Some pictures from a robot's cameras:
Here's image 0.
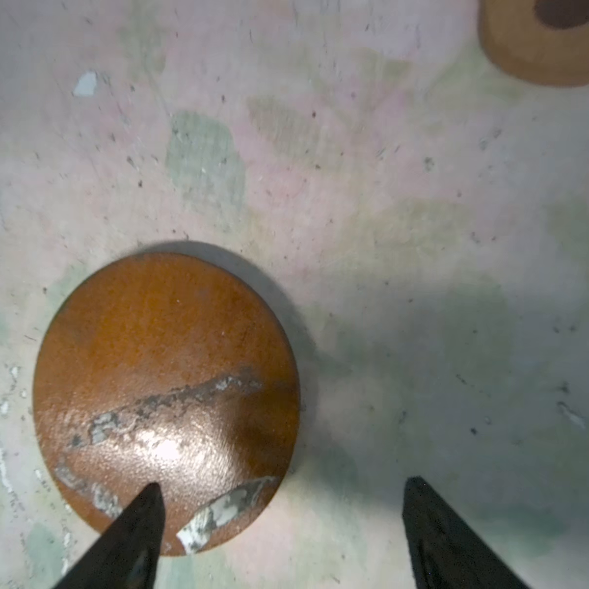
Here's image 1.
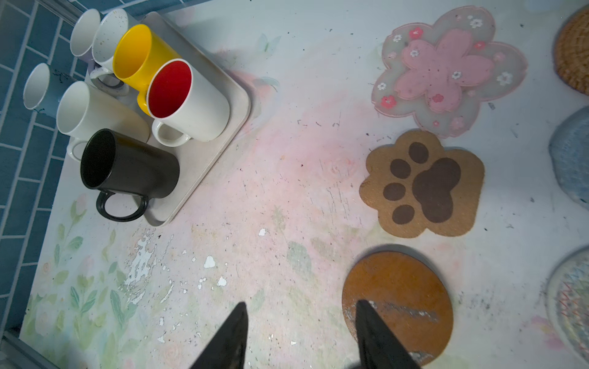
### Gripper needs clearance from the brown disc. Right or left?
left

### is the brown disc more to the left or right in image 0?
left

